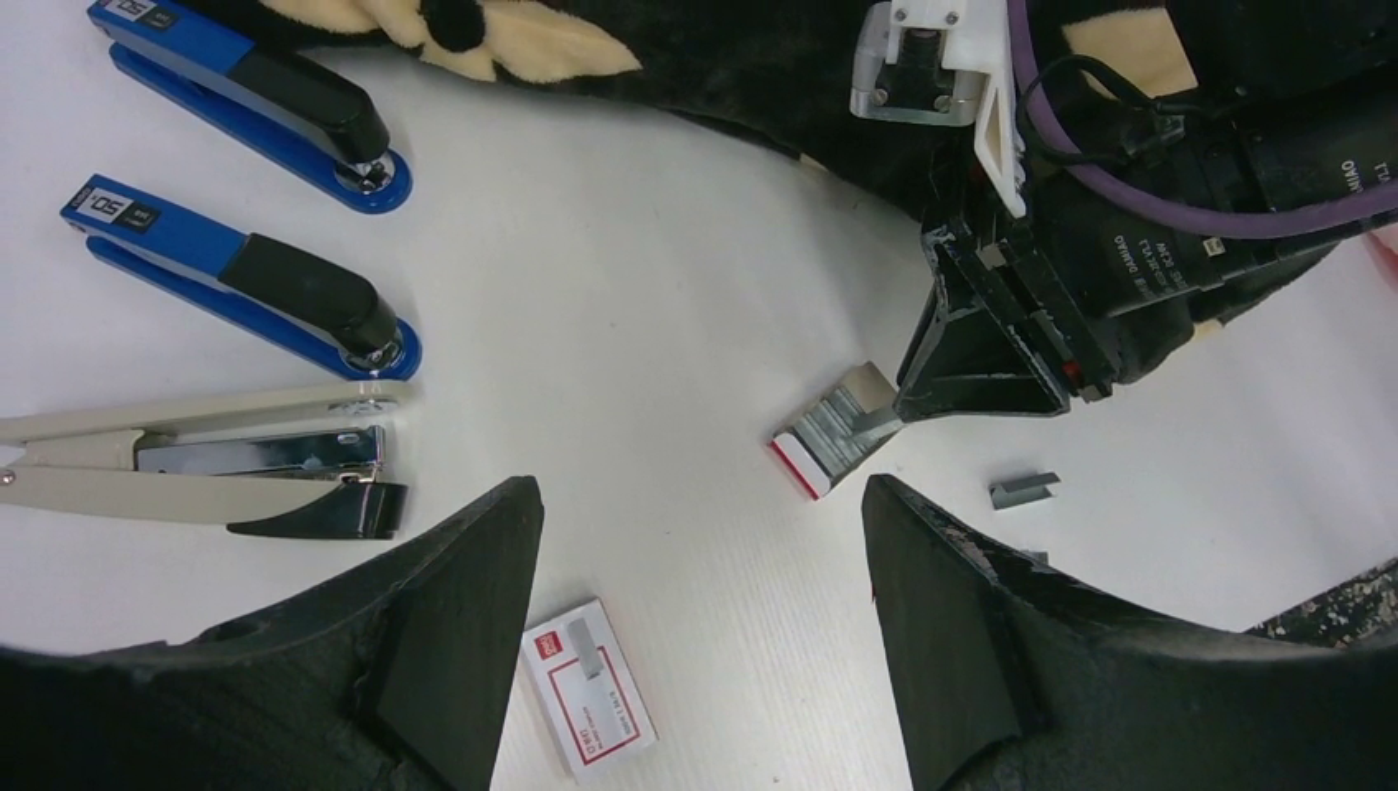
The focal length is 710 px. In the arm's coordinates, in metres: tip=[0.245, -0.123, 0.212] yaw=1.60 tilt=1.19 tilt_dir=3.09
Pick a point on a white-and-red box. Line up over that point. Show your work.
White-and-red box: pixel (569, 650)
Spot straight below the gripper: (621, 561)
Error right in the image ≈ -0.023 m
Error up in the image ≈ -0.040 m
Image right, in the arm's axes = (cos(yaw), sin(yaw)) = (cos(1.60), sin(1.60)) = (-0.029, 1.000)
Image up, in the arm's axes = (-sin(yaw), cos(yaw)) = (-1.000, -0.029)
Move = error right · image right + error up · image up = -0.023 · (-0.029, 1.000) + (-0.040) · (-1.000, -0.029) = (0.041, -0.022) m
New position = tip + move = (0.245, -0.123) + (0.041, -0.022) = (0.286, -0.145) m
Length of the move = √(0.041² + (-0.022)²) = 0.047 m
Lined up to begin with (within 0.02 m)? 0.047 ≥ 0.02, so no
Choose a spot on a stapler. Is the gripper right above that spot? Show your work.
Stapler: pixel (304, 116)
Spot straight below the gripper: (621, 561)
Error right in the image ≈ -0.148 m
Error up in the image ≈ 0.183 m
Image right, in the arm's axes = (cos(yaw), sin(yaw)) = (cos(1.60), sin(1.60)) = (-0.029, 1.000)
Image up, in the arm's axes = (-sin(yaw), cos(yaw)) = (-1.000, -0.029)
Move = error right · image right + error up · image up = -0.148 · (-0.029, 1.000) + 0.183 · (-1.000, -0.029) = (-0.179, -0.153) m
New position = tip + move = (0.245, -0.123) + (-0.179, -0.153) = (0.066, -0.276) m
Length of the move = √((-0.179)² + (-0.153)²) = 0.235 m
Lined up (within 0.02 m)? 0.235 ≥ 0.02, so no
